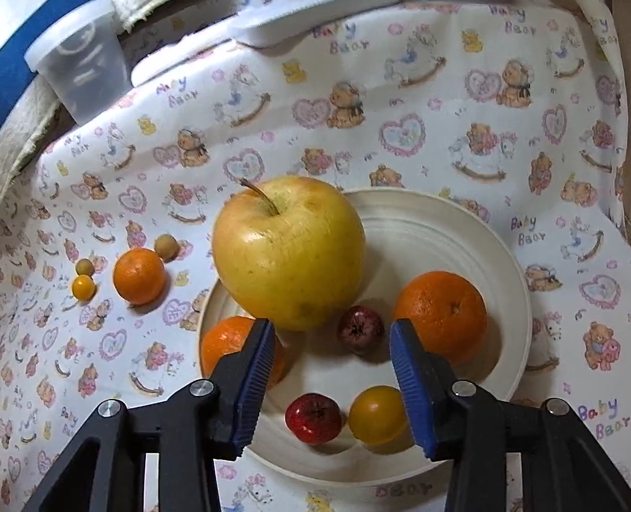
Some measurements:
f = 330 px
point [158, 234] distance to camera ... 31.2 cm
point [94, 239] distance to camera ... 33.4 cm
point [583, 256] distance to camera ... 19.3 cm
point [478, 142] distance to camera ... 20.8 cm
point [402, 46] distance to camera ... 18.5 cm
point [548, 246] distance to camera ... 21.4 cm
